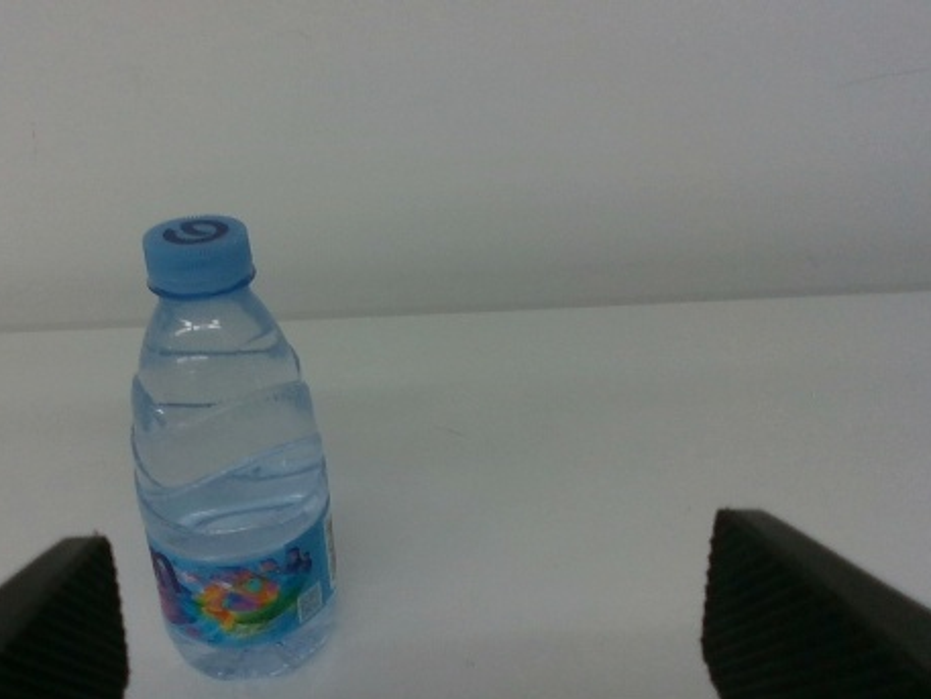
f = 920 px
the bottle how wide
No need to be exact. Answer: approx. 6 centimetres
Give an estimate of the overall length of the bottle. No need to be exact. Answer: approx. 16 centimetres
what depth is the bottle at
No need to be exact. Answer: approx. 29 centimetres
